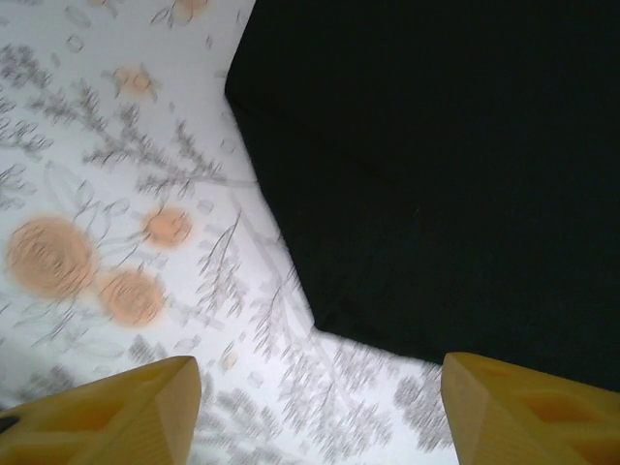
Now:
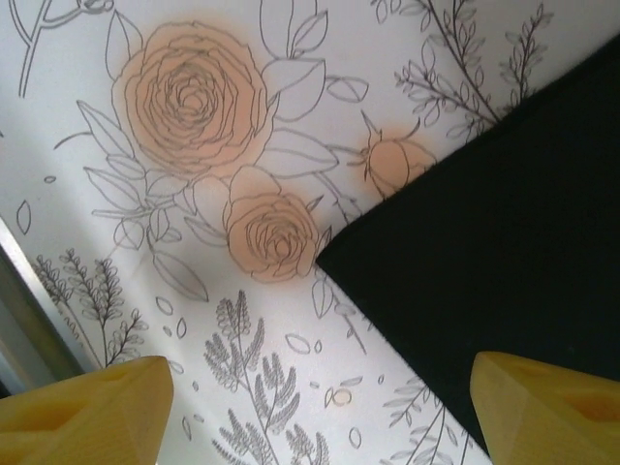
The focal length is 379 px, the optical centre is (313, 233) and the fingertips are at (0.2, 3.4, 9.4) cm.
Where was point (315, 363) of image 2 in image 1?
[203, 350]
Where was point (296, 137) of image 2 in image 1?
[110, 242]
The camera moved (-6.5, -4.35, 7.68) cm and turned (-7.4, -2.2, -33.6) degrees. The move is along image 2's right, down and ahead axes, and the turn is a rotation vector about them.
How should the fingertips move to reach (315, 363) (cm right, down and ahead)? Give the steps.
Match in image 1: (203, 350)
Lens distortion: small
Without the rotation = (203, 350) rotated by (7.4, 2.2, 33.6) degrees = (189, 227)
Parallax in y = 227 - 363 = -136 px
Pixels from centre = 227 - 233 = -6 px
Depth = (focal length * move down - pixels from centre * move ahead) / parallax = (379 * (-4.35) - (-6) * 7.68) / (-136) = (-1648.65 - (-46.08)) / (-136) = -1602.57 / (-136) = 11.8 cm
Right of the camera = (x - centre x) * depth / focal length = (315 - 313) * 11.8 / 379 = 0.1 cm
Down from the camera = (y - centre y) * depth / focal length = (363 - 233) * 11.8 / 379 = 4.0 cm
From the fingertips = (right, down, depth) - fingertips = (0.1, 4.0, 11.8) - (0.2, 3.4, 9.4) = (-0.1, 0.6, 2.4) cm
Between the fingers? no
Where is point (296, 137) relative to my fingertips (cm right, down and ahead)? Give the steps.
Match in image 1: (110, 242)
Lens distortion: small
Without the rotation = (110, 242) rotated by (7.4, 2.2, 33.6) degrees = (166, 85)
Parallax in x = 166 - 296 = -130 px
Pixels from centre = 166 - 313 = -147 px
Depth = (focal length * move right - pixels from centre * move ahead) / parallax = (379 * (-6.5) - (-147) * 7.68) / (-130) = (-2463.5 - (-1128.96)) / (-130) = -1334.54 / (-130) = 10.3 cm
Right of the camera = (x - centre x) * depth / focal length = (296 - 313) * 10.3 / 379 = -0.5 cm
Down from the camera = (y - centre y) * depth / focal length = (137 - 233) * 10.3 / 379 = -2.6 cm
From the fingertips = (right, down, depth) - fingertips = (-0.5, -2.6, 10.3) - (0.2, 3.4, 9.4) = (-0.7, -6.0, 0.9) cm
Between the fingers? no
